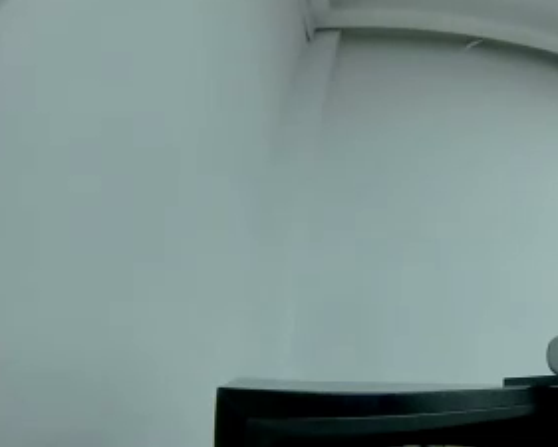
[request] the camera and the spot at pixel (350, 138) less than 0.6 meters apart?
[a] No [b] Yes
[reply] a
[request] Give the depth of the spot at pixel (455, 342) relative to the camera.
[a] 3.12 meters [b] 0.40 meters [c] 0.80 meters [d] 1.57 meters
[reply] c
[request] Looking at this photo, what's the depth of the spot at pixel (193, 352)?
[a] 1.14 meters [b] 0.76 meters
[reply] b
